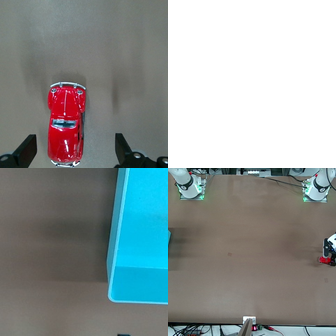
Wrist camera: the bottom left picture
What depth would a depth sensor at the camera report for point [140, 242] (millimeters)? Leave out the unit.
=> 510
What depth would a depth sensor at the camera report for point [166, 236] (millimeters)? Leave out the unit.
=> 507
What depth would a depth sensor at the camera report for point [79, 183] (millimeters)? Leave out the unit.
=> 452
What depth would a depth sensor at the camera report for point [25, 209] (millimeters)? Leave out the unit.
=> 468
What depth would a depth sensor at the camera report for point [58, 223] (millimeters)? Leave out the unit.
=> 484
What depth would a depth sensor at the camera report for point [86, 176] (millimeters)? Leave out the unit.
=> 448
